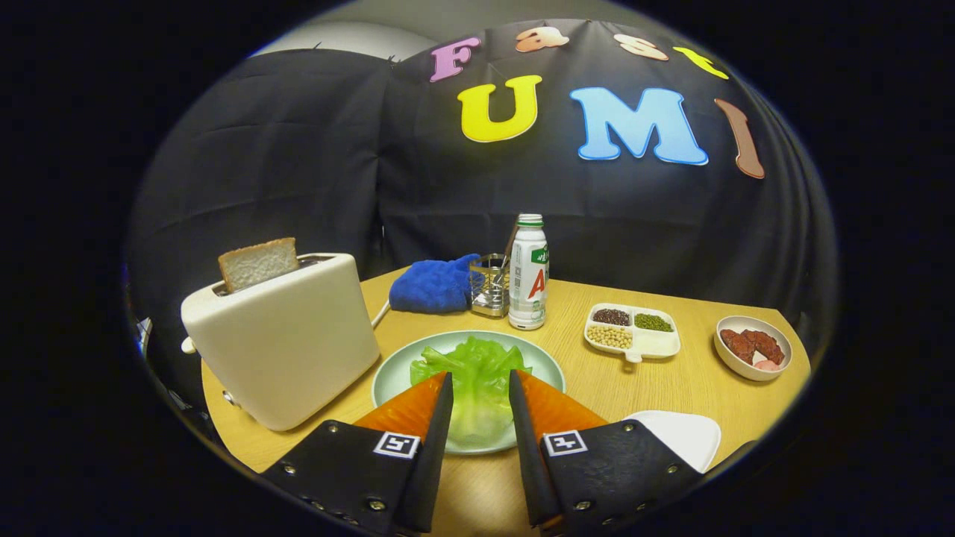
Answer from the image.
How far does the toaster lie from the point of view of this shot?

156 millimetres

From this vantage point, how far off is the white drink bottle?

353 millimetres

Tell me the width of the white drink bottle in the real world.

60 millimetres

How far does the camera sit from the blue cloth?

469 millimetres

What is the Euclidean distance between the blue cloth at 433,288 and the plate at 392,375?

245 millimetres

